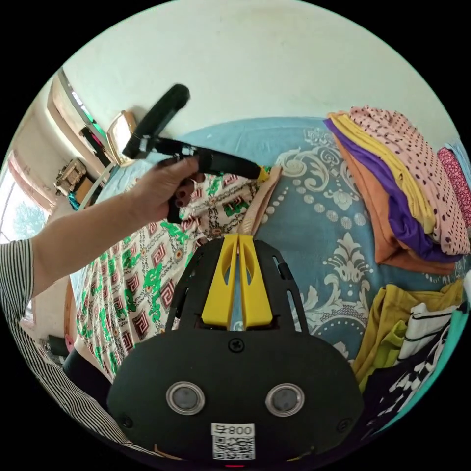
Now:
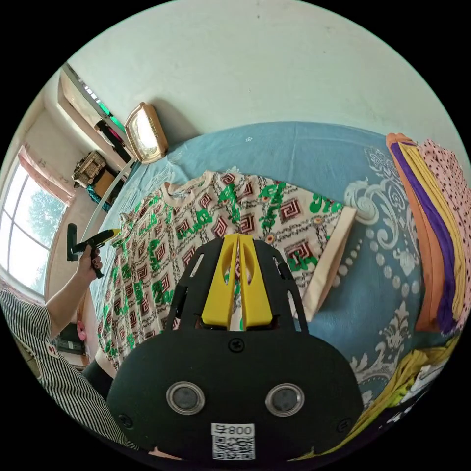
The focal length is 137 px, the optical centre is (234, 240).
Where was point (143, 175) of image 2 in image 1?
[121, 177]
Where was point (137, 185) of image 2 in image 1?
[116, 185]
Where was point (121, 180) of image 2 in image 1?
[100, 186]
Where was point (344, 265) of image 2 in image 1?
[271, 206]
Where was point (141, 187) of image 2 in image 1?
[119, 186]
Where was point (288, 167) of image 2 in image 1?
[233, 151]
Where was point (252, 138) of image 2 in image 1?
[211, 135]
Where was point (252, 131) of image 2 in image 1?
[212, 130]
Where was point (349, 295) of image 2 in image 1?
[279, 228]
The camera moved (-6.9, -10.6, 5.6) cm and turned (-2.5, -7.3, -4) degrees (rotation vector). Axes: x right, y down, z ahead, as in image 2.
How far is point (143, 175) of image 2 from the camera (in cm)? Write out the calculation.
Same point in image 1: (121, 177)
Lens distortion: too large to triangulate
Estimated depth ≈ 74.3 cm
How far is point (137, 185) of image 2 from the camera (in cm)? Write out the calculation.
Same point in image 1: (116, 185)
Lens distortion: too large to triangulate
Estimated depth ≈ 70.8 cm
